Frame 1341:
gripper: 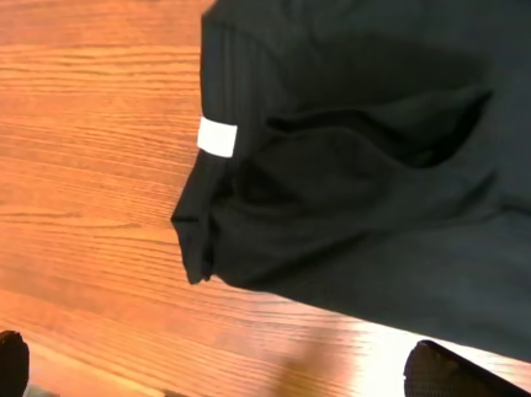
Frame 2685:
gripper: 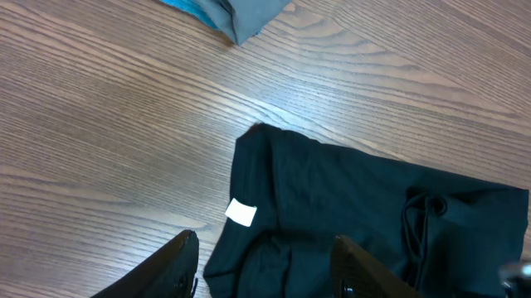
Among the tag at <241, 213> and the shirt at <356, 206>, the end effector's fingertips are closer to the tag.
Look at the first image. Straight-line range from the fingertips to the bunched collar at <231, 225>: 238 mm.
